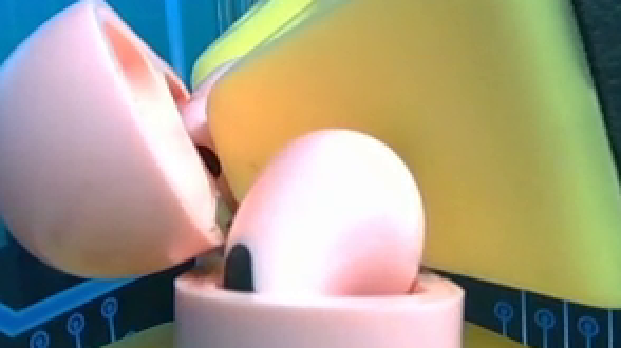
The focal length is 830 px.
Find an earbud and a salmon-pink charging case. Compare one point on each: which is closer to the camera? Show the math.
Earbud: pixel (330, 220), depth: about 6.4 cm
Salmon-pink charging case: pixel (100, 182), depth: about 8.8 cm
Compare the depths: 6.4 < 8.8
Closer: earbud
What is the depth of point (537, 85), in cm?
6.2
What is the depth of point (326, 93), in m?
0.073
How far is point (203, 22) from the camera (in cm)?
80.4
